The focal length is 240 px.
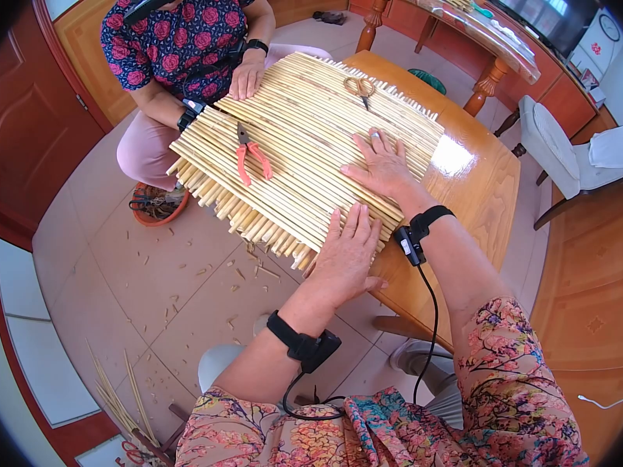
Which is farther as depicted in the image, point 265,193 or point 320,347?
point 265,193

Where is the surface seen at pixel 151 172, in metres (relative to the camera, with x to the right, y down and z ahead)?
(-0.419, -0.159, 0.512)

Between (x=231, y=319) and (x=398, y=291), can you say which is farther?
(x=231, y=319)

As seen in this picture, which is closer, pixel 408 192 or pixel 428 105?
pixel 408 192

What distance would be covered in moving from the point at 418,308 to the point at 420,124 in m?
0.400

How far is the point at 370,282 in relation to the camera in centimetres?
34.6

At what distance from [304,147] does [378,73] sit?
38.2 centimetres

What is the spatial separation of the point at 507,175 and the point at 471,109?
0.442m

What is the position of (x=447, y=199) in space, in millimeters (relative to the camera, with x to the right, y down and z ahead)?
(284, -70, 440)

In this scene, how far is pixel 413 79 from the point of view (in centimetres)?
56.8

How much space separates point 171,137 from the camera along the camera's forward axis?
1.727ft

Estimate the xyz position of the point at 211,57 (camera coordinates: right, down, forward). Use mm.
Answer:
(-261, -455, 456)

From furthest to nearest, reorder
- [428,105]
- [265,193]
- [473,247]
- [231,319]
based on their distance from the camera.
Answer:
[231,319] > [428,105] > [265,193] > [473,247]

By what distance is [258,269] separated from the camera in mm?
812

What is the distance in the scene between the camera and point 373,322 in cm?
77.8

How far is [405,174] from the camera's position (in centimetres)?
37.9

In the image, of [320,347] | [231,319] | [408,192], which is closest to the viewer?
[320,347]

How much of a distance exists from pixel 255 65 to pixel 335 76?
200 millimetres

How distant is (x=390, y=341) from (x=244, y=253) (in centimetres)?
61.8

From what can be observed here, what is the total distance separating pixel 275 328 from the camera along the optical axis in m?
0.291

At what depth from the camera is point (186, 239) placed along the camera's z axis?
819mm

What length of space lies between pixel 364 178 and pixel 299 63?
398mm

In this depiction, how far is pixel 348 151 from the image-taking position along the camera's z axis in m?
0.428
